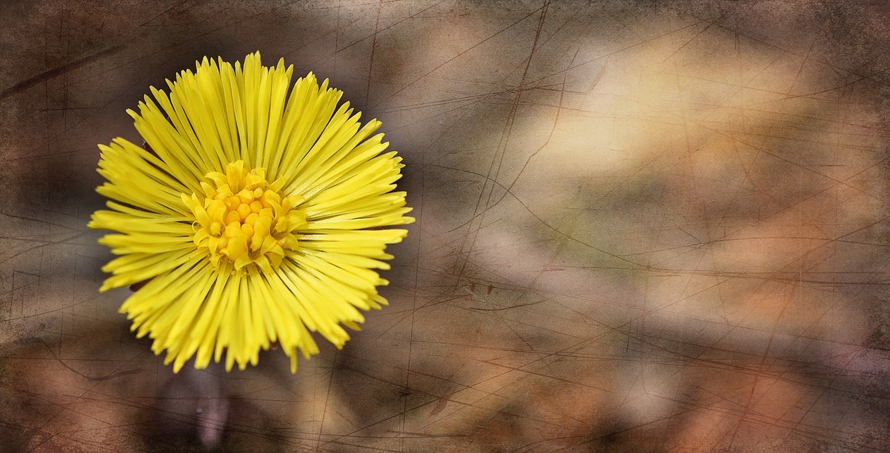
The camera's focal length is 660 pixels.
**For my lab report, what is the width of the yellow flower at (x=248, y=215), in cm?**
2.7 cm

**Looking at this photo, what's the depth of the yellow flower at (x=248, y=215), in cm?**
5.5 cm

